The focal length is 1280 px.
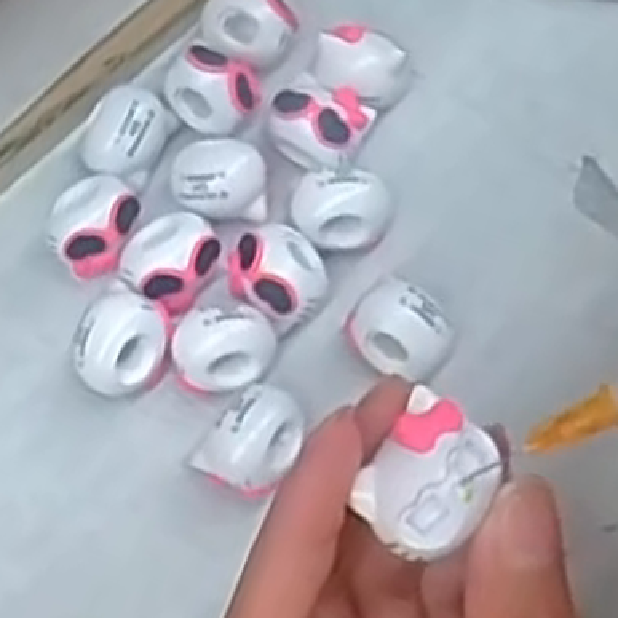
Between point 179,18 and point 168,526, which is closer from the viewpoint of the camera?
point 168,526

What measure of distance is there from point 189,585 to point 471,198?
0.123 meters

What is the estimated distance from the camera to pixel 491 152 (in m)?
0.347

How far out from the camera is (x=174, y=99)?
33.6 centimetres

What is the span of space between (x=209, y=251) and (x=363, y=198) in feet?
0.135

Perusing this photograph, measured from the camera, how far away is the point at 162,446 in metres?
0.322

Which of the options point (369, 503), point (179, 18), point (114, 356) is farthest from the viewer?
point (179, 18)

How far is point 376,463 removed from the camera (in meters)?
0.223

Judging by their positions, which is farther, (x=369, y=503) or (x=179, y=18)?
(x=179, y=18)

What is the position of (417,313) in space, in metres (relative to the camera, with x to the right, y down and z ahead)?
(0.026, 0.001, 0.314)

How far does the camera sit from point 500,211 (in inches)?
13.44

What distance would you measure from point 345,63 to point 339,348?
7.6cm

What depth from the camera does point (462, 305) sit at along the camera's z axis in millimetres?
334

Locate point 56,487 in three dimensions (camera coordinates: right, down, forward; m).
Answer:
(-0.062, 0.044, 0.318)

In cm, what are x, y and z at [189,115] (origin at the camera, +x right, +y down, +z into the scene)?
(-3.2, -5.2, 33.8)

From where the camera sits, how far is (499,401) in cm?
32.8

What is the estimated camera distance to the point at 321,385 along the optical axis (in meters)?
0.329

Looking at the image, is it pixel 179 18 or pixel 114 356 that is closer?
pixel 114 356

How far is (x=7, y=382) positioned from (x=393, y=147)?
0.119 meters

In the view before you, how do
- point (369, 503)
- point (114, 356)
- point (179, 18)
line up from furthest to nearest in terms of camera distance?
point (179, 18), point (114, 356), point (369, 503)

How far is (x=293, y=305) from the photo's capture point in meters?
0.316
